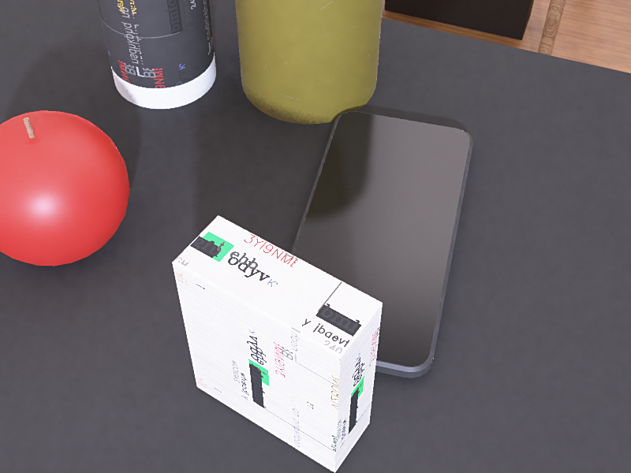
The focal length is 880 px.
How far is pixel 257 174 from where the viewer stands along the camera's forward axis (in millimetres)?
466

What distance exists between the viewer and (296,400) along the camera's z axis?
33.3cm

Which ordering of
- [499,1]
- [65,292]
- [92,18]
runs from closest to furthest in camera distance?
[65,292] → [92,18] → [499,1]

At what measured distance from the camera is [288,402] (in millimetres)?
338

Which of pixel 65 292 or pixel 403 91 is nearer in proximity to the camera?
pixel 65 292

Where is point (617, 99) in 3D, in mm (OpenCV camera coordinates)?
(174, -79, 505)

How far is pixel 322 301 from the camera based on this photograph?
0.995 feet

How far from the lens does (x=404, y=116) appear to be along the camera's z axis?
1.625 feet

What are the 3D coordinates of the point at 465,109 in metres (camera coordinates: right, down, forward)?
(0.086, -0.073, 0.499)

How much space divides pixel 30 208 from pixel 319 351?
6.22 inches

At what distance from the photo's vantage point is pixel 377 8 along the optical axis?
45.8 centimetres

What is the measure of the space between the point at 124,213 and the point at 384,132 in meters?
0.148

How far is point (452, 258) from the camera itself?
43.1 cm

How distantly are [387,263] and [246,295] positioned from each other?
0.128 meters

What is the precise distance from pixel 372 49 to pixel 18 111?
203 millimetres

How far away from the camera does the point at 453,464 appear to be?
0.362m

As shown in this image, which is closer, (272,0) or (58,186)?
(58,186)

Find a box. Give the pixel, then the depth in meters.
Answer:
(279,340), 0.307 meters
